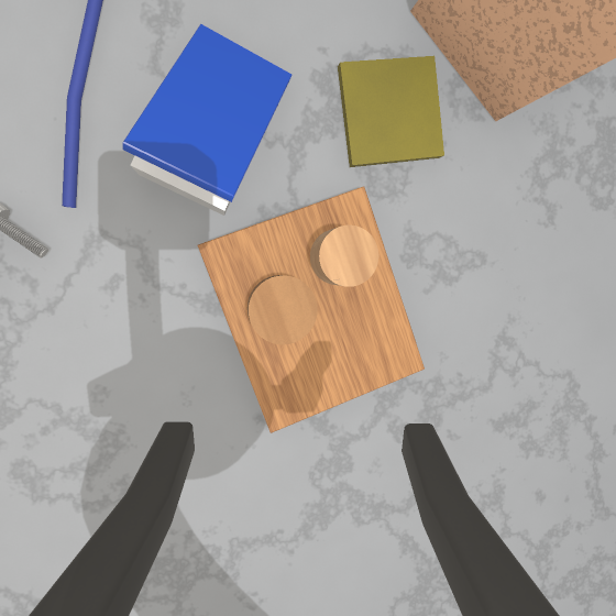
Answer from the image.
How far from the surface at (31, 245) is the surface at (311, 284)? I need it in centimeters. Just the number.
13.5
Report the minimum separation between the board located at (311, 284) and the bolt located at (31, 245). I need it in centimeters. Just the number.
6.9
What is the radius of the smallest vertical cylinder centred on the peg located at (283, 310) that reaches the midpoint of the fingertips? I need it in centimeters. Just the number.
3.3
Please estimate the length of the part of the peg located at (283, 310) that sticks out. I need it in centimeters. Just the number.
1.2
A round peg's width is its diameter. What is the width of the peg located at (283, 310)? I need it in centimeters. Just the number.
3.4
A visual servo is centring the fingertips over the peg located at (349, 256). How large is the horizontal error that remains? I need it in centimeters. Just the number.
6.9
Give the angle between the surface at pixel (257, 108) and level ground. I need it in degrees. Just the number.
27
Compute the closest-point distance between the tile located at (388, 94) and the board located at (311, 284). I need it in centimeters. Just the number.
1.1
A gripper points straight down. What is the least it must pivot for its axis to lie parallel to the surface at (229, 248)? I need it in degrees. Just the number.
90
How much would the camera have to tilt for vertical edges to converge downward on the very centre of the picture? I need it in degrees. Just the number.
11
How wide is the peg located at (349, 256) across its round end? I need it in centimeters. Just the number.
2.9
